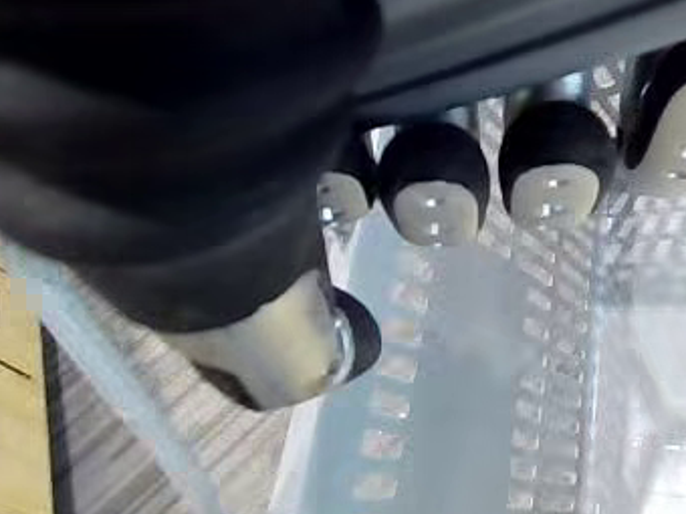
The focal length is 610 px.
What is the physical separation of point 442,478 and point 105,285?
197mm

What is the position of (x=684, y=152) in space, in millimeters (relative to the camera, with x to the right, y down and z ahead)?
(51, -16, 83)

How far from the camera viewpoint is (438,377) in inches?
9.75

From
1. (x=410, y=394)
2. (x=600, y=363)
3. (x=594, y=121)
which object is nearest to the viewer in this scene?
(x=594, y=121)

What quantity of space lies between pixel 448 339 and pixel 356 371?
0.452 feet

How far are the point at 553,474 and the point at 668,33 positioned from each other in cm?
27.6

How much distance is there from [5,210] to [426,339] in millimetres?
193

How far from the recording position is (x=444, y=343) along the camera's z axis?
25.0 centimetres

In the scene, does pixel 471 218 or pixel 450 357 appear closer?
pixel 471 218

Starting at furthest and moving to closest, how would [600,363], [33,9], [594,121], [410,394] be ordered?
[600,363] → [410,394] → [594,121] → [33,9]

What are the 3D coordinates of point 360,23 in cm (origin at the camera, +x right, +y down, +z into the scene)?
(0.2, -2.5, 6.4)

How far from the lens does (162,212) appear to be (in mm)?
68

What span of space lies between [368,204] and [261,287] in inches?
1.18

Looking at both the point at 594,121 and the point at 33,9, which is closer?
the point at 33,9

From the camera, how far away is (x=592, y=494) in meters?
0.307

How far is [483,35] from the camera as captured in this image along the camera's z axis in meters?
0.069

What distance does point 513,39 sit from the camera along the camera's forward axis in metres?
0.069

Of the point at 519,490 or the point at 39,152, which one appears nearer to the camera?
the point at 39,152

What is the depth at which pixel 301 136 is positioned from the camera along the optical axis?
2.62 inches

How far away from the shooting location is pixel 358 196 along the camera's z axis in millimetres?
102

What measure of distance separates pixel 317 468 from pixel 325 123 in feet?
0.492

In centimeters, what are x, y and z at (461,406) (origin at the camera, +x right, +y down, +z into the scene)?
(5.0, 6.3, 25.5)

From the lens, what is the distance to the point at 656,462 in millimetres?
298
